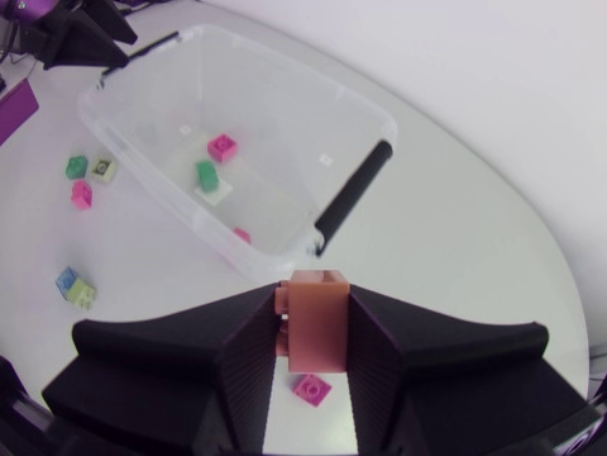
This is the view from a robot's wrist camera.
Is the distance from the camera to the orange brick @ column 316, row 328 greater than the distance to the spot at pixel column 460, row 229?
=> no
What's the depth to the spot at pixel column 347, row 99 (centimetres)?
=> Its depth is about 25.2 cm.
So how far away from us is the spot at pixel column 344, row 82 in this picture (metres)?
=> Somewhere near 0.538 m.
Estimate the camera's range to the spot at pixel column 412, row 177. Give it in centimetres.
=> Around 45.5 cm.
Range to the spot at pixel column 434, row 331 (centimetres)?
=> The spot at pixel column 434, row 331 sits about 5.0 cm away.
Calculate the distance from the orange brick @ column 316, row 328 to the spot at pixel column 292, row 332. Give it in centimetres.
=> Around 0.8 cm, point to point.
